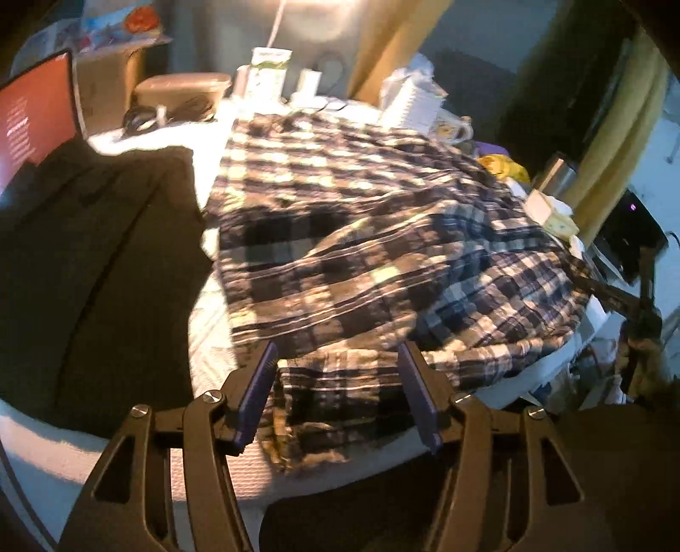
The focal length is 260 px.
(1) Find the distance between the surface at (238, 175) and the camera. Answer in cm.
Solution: 23.5
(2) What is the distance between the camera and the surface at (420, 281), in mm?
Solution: 176
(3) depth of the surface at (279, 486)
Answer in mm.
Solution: 104
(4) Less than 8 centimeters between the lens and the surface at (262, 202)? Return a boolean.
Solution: False
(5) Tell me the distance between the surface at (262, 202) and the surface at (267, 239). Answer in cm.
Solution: 3.3
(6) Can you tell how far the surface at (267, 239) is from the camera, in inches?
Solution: 6.9
